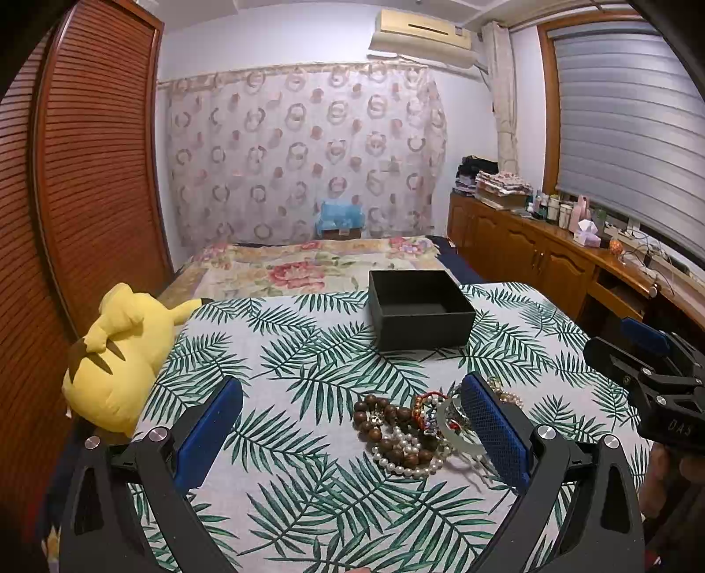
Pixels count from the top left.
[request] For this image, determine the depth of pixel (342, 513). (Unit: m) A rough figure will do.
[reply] 0.17 m
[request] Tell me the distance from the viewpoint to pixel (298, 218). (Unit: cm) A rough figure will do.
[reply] 211 cm
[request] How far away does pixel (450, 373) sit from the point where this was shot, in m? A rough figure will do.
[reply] 0.31 m
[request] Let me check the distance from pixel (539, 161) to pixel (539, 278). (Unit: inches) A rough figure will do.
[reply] 39 in
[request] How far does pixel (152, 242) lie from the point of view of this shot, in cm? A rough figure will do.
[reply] 101 cm
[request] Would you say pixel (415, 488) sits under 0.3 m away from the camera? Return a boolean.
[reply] true
